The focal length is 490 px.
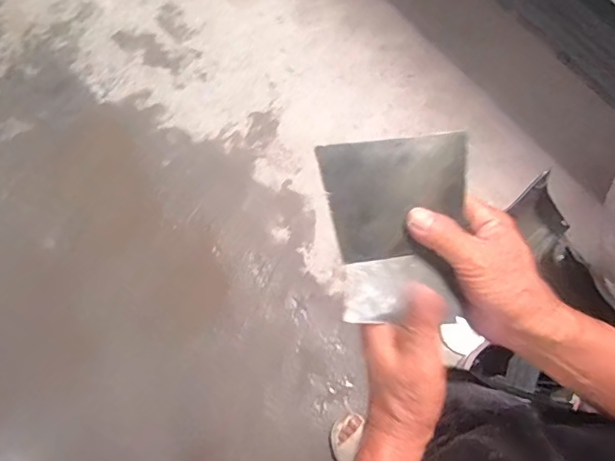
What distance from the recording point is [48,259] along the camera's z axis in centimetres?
145.9

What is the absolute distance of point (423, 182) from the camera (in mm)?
372

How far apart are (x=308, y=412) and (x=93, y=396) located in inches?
22.58

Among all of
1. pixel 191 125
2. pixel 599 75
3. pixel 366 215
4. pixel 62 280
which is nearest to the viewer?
pixel 366 215

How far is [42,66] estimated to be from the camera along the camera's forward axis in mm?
1717

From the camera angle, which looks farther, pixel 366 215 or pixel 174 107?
pixel 174 107

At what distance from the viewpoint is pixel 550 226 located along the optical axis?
4.404ft

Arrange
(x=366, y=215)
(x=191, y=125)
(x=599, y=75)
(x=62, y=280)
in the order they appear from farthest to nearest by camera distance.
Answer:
(x=191, y=125) → (x=62, y=280) → (x=599, y=75) → (x=366, y=215)

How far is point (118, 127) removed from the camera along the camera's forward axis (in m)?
1.606

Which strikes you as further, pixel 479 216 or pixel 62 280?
pixel 62 280

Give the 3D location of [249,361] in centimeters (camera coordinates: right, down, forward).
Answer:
(-16.2, 36.8, 138.9)

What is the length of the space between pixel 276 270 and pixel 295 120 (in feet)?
1.686

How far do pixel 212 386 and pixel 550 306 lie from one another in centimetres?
115.0

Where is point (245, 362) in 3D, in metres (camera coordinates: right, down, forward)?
(-0.175, 0.371, 1.386)

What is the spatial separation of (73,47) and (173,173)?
0.648 metres

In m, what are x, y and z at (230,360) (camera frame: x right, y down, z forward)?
(-0.216, 0.364, 1.382)

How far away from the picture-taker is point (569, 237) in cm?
128.7

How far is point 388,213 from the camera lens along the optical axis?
0.369m

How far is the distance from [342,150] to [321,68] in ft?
4.586

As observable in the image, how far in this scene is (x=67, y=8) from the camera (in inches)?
69.72

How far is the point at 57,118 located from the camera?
1613 mm

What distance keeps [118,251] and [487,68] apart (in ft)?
4.247

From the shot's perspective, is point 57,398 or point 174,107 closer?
point 57,398
